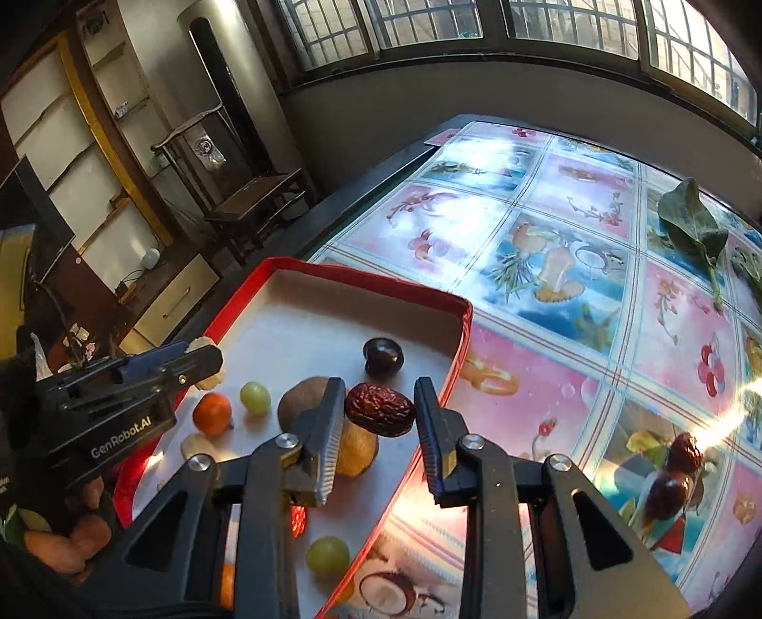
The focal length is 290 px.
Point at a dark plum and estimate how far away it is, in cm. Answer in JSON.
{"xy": [384, 357], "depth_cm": 17.6}
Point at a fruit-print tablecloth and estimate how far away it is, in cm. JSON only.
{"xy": [572, 238], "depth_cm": 22.1}
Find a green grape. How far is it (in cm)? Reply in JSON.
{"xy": [255, 398], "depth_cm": 18.2}
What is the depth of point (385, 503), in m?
0.138
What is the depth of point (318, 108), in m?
1.360
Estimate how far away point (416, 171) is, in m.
0.359
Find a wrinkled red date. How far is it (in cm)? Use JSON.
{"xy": [380, 410], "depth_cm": 11.0}
